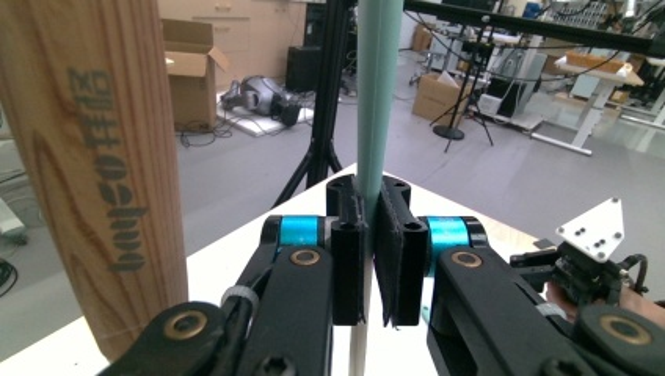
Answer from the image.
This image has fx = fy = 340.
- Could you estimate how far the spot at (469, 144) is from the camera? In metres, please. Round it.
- Approx. 2.81 metres.
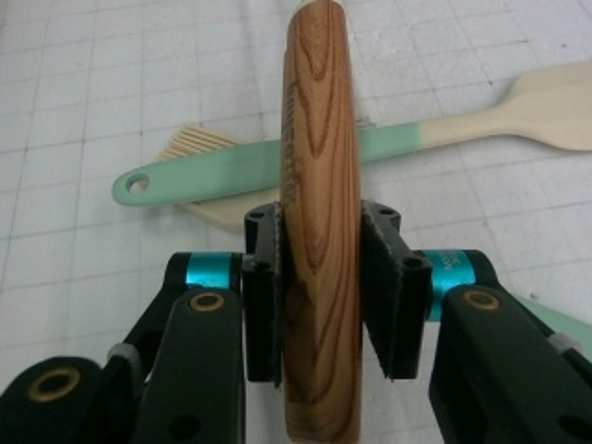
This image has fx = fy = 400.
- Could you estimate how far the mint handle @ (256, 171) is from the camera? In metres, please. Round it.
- Approx. 0.13 metres.
